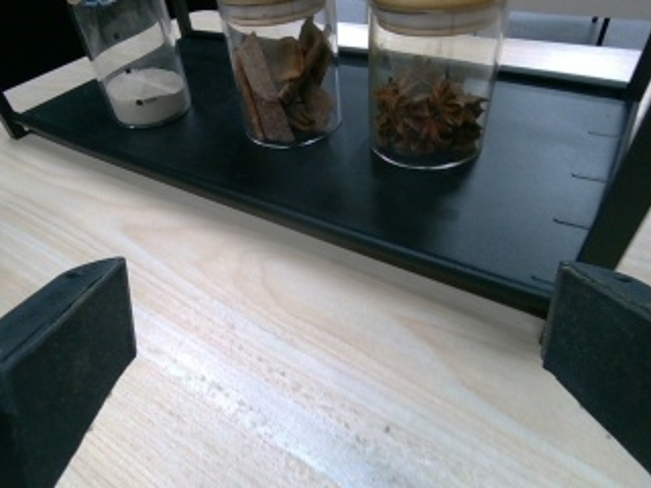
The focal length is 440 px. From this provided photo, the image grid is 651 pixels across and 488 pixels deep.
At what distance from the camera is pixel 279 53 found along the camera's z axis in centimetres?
23.3

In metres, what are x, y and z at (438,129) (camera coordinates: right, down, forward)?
(0.057, -0.058, 0.228)

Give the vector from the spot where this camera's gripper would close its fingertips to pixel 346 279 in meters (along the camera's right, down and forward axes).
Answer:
(0.009, 0.009, 0.089)

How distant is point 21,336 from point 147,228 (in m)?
0.195

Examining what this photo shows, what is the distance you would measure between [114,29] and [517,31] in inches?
92.55

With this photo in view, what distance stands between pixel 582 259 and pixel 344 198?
119 millimetres

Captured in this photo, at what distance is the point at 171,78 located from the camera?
11.55 inches

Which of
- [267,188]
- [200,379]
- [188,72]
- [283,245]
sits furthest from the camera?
[188,72]

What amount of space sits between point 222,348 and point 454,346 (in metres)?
0.091

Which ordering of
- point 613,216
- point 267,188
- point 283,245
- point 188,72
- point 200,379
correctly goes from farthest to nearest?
point 188,72, point 267,188, point 283,245, point 200,379, point 613,216

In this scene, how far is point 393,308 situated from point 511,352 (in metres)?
0.047

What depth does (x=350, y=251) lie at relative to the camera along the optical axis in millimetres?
215

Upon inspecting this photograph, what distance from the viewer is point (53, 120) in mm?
321

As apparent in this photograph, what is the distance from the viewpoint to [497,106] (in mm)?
287

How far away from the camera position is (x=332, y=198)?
23.0 cm

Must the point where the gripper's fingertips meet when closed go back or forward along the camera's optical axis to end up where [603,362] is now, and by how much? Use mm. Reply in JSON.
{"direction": "back", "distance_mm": 34}

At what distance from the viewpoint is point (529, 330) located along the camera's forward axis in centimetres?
17.7

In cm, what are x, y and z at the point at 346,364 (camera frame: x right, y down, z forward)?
(0.8, 4.6, 16.9)

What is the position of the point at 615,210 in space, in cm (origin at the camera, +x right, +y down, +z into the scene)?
(7.8, -0.9, 12.4)

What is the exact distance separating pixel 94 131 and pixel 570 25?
247.8cm

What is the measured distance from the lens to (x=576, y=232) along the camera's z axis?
20.0 cm

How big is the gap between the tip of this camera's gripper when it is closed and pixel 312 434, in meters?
0.069

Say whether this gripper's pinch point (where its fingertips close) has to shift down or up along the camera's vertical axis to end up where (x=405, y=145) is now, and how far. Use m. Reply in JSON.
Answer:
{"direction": "up", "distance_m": 0.059}

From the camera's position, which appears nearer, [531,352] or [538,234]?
[531,352]

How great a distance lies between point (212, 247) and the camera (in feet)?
0.730

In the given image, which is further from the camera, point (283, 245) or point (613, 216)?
point (283, 245)

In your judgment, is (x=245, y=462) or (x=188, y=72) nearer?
(x=245, y=462)
